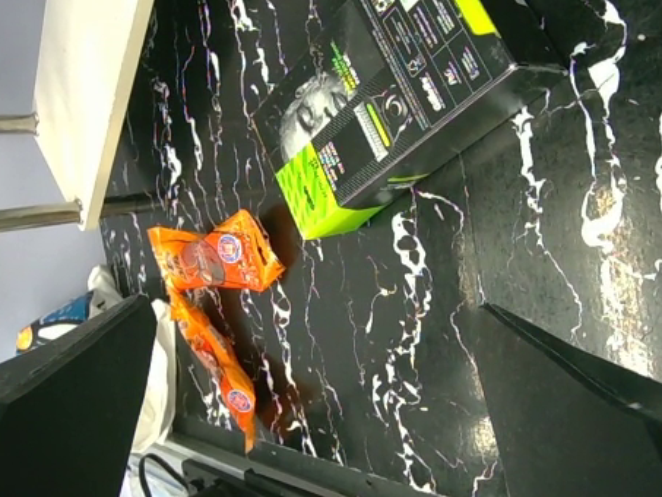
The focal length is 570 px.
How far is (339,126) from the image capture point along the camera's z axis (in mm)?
344

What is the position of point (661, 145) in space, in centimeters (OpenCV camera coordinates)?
(15.5, -4.8, 27.0)

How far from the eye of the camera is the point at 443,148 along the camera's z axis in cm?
32.5

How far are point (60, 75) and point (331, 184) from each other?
1.436ft

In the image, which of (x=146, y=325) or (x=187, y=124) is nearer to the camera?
(x=146, y=325)

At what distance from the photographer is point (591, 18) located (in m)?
0.283

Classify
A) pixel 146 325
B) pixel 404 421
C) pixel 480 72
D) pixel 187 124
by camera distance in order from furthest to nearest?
1. pixel 187 124
2. pixel 404 421
3. pixel 480 72
4. pixel 146 325

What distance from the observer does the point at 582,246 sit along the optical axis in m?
0.305

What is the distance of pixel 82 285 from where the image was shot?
2.665 ft

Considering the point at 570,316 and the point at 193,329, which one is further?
the point at 193,329

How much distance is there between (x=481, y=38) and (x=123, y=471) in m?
0.235

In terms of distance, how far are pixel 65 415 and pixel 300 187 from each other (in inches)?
11.52

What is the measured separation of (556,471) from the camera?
3.86 inches

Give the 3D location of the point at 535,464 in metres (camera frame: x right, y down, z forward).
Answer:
(0.038, 0.040, 0.107)

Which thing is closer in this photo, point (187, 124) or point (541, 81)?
point (541, 81)

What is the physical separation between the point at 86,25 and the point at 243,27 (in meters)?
0.188

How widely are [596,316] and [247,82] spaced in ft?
1.090

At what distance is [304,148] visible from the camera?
36.9 cm

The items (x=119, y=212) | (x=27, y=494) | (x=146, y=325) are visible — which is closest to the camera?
(x=27, y=494)

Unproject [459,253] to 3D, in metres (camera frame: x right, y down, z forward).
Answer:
(0.080, 0.003, 0.362)

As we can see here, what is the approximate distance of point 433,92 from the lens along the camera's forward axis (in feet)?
0.956

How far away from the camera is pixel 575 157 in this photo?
0.984 feet

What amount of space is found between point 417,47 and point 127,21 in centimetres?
31.7
